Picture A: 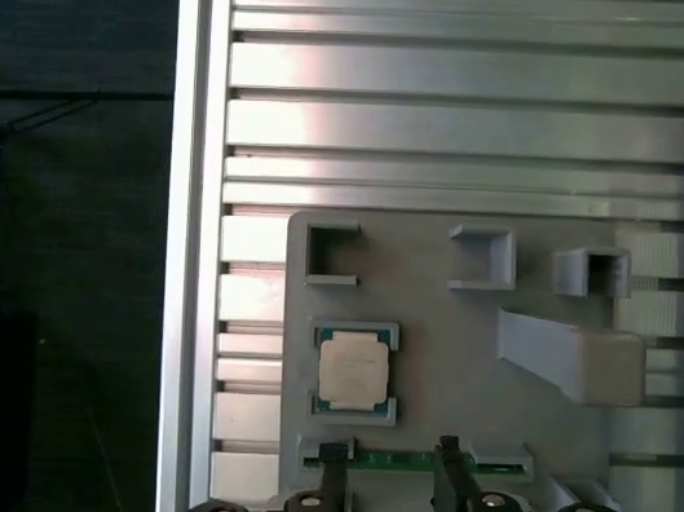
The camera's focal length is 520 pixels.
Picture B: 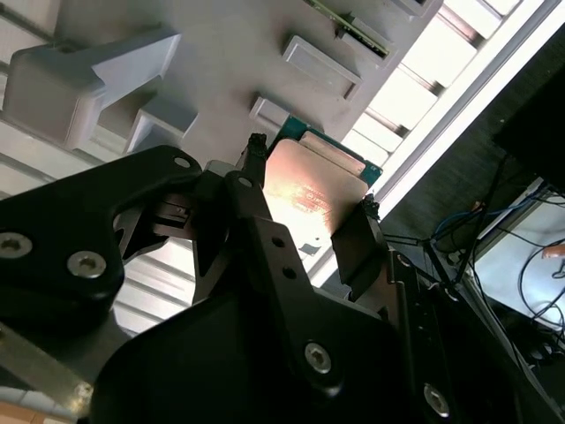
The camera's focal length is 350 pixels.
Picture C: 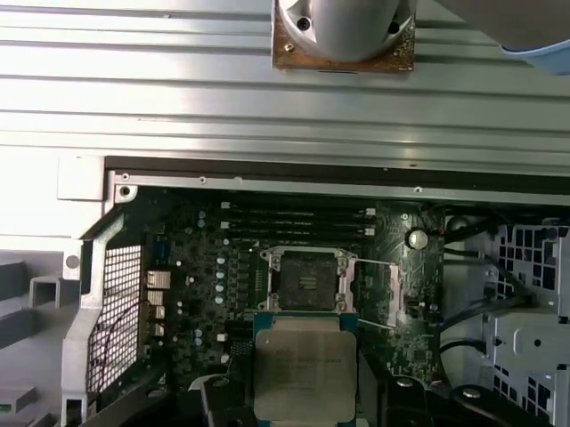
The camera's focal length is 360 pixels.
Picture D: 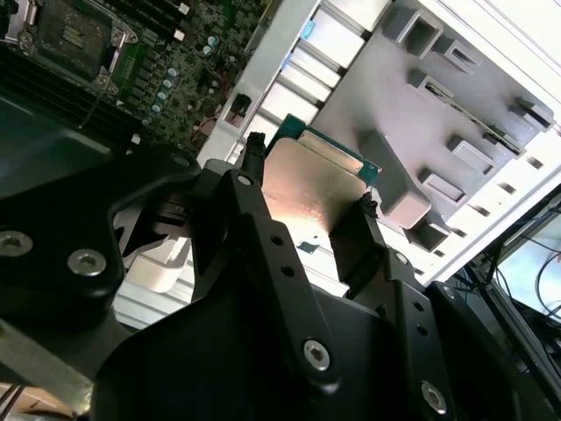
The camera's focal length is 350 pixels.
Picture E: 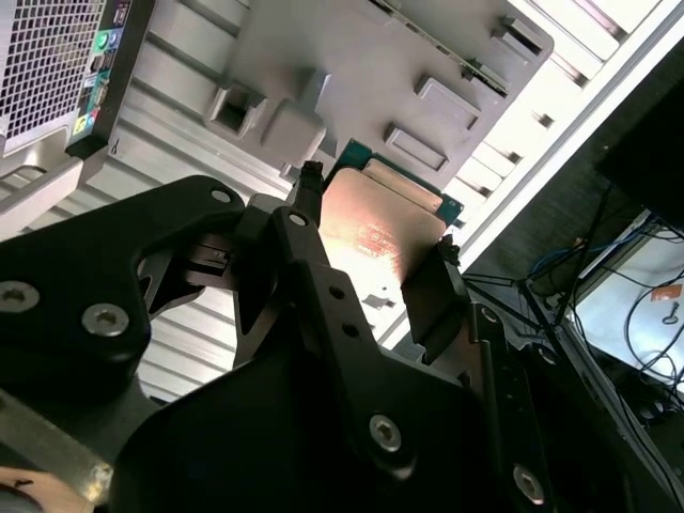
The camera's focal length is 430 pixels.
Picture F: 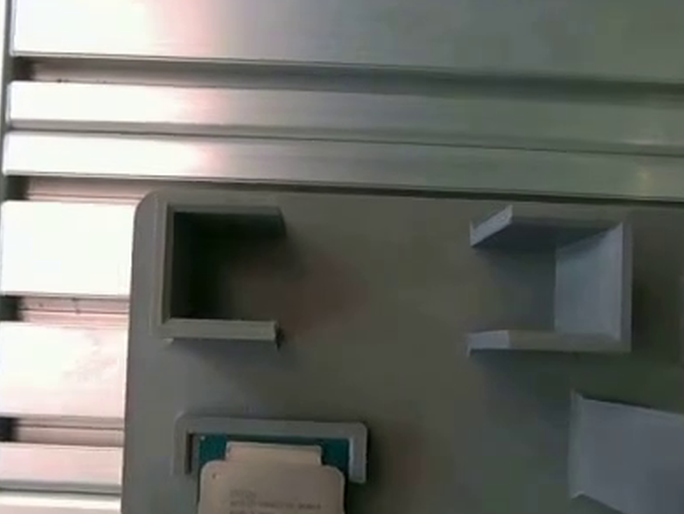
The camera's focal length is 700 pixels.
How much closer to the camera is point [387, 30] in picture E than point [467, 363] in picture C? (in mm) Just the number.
59
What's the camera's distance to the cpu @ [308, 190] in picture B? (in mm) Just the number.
144
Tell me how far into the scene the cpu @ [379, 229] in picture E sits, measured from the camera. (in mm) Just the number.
142
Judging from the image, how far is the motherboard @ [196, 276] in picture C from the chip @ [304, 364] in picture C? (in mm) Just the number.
245
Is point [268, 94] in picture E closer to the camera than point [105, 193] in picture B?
No
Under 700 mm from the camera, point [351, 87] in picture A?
Yes
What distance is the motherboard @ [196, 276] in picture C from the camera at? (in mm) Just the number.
371
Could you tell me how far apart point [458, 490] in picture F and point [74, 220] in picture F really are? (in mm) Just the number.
151
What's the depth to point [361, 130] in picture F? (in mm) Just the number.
236
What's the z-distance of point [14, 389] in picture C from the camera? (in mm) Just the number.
383
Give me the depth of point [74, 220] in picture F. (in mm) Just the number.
224
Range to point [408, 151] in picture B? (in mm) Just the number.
292
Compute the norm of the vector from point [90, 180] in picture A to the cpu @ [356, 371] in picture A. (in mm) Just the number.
1130
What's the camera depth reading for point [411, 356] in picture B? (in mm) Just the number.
74
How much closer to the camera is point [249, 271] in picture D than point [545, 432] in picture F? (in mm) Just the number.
141
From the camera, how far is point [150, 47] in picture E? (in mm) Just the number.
340
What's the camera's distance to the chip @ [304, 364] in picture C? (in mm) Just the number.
147
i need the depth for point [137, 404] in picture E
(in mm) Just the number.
64
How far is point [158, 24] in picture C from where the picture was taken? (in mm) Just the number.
401
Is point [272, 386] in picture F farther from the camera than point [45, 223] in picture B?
Yes
